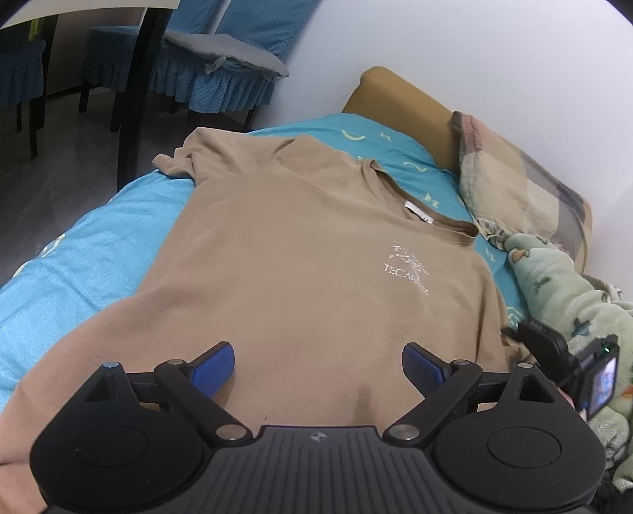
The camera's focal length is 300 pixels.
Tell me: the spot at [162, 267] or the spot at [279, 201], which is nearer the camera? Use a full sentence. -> Between the spot at [162, 267] and the spot at [279, 201], the one more in the foreground is the spot at [162, 267].
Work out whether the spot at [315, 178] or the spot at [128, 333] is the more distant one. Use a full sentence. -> From the camera's viewpoint, the farther of the spot at [315, 178] and the spot at [128, 333] is the spot at [315, 178].
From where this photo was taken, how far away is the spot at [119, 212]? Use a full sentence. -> The spot at [119, 212] lies at roughly 0.214 meters from the camera.
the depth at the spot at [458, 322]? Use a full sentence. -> Along the camera's viewing axis, the spot at [458, 322] is 0.288 meters out.
